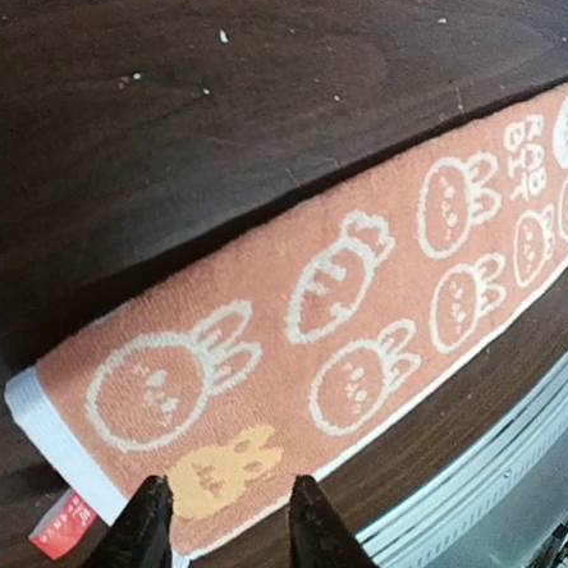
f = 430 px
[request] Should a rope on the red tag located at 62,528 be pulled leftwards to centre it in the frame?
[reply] no
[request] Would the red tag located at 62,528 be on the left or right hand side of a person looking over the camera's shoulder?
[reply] left
